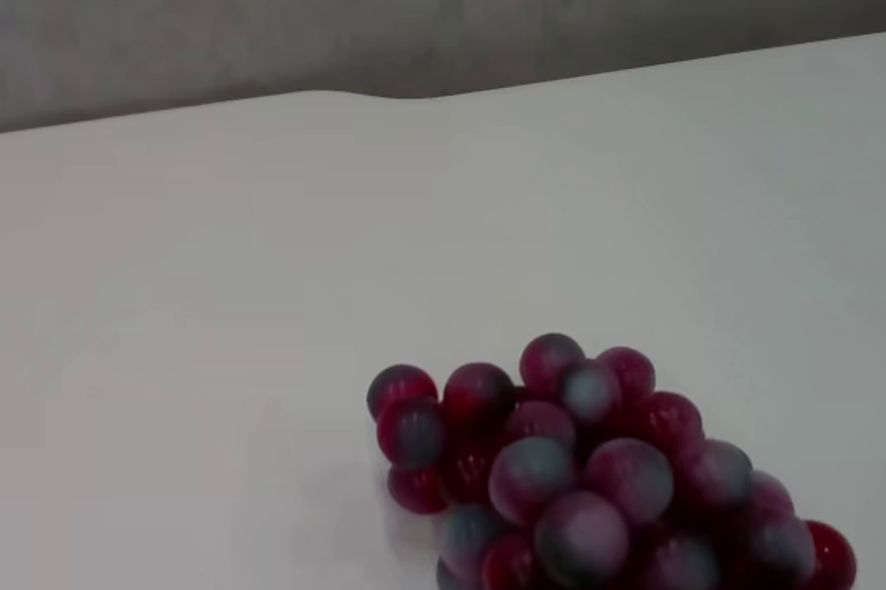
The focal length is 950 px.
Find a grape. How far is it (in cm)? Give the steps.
Pixel: (629, 471)
Edges: (611, 501), (656, 450)
Size in pixels = sqrt((656 - 611)^2 + (501 - 450)^2) = 68 px
Physical size ≈ 1.6 cm
Depth = focal length * physical size / size in pixels = 950 * 1.6 / 68 = 22.4 cm
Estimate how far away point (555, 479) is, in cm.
22.0
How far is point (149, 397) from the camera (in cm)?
31.3
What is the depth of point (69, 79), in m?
0.43
